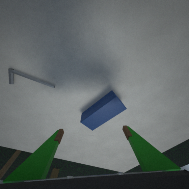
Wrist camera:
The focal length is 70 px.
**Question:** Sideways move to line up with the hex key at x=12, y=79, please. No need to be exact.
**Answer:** 153 mm left

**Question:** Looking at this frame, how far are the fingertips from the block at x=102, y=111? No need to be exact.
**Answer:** approx. 51 mm

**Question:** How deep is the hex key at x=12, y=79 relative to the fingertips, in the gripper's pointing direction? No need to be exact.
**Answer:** approx. 68 mm

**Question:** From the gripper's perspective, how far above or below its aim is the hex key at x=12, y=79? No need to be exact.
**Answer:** 58 mm up

